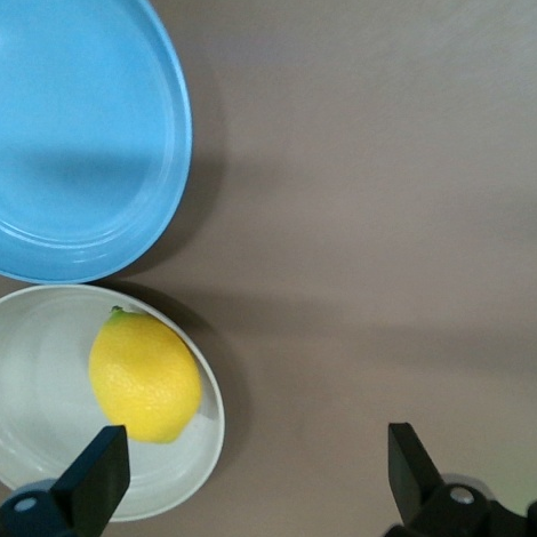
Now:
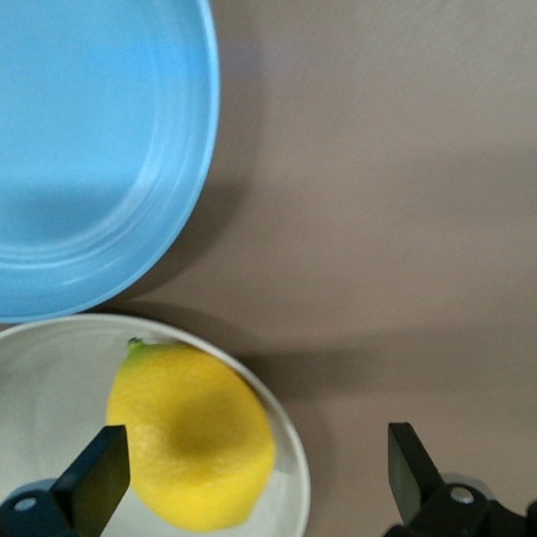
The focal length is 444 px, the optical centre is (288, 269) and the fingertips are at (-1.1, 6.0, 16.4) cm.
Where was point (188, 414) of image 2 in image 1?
[142, 362]
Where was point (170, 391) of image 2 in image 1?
[134, 344]
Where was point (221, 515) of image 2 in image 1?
[154, 432]
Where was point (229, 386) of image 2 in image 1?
[174, 348]
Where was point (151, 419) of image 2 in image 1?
[118, 361]
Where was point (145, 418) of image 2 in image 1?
[114, 359]
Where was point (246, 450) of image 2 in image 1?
[178, 393]
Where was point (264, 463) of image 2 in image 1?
[190, 404]
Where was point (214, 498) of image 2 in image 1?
[151, 419]
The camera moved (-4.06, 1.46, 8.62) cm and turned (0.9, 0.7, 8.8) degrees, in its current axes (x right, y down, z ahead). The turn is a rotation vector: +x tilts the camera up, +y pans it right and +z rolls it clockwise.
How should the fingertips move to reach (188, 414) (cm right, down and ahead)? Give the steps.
Same point in image 1: (142, 362)
Lens distortion: small
Corrected for the turn = (142, 362) rotated by (-0.9, -0.7, -8.8) degrees = (152, 392)
Shift in x = 152 − 188 = -36 px
Pixels from centre = 152 − 288 = -136 px
Depth = (focal length × move right − pixels from centre × move ahead) ÷ shift = (444 × (-4.06) − (-136) × 8.62) ÷ (-36) = (-1802.64 − (-1172.32)) ÷ (-36) = -630.32 ÷ (-36) = 17.5 cm
Right of the camera = (x − centre x) × depth ÷ focal length = (188 − 288) × 17.5 ÷ 444 = -3.9 cm
Down from the camera = (y − centre y) × depth ÷ focal length = (414 − 269) × 17.5 ÷ 444 = 5.7 cm
Offset = (right, down, depth) − fingertips = (-3.9, 5.7, 17.5) − (-1.1, 6.0, 16.4) = (-2.8, -0.3, 1.1) cm
If I closed now, would that point be between the fingertips? maybe
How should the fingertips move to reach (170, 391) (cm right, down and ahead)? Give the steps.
Same point in image 1: (134, 344)
Lens distortion: small
Corrected for the turn = (134, 344) rotated by (-0.9, -0.7, -8.8) degrees = (141, 375)
Shift in x = 141 − 170 = -29 px
Pixels from centre = 141 − 288 = -147 px
Depth = (focal length × move right − pixels from centre × move ahead) ÷ shift = (444 × (-4.06) − (-147) × 8.62) ÷ (-29) = (-1802.64 − (-1267.14)) ÷ (-29) = -535.5 ÷ (-29) = 18.5 cm
Right of the camera = (x − centre x) × depth ÷ focal length = (170 − 288) × 18.5 ÷ 444 = -4.9 cm
Down from the camera = (y − centre y) × depth ÷ focal length = (391 − 269) × 18.5 ÷ 444 = 5.1 cm
Offset = (right, down, depth) − fingertips = (-4.9, 5.1, 18.5) − (-1.1, 6.0, 16.4) = (-3.8, -0.9, 2.1) cm
If I closed now, would that point be between the fingertips? no
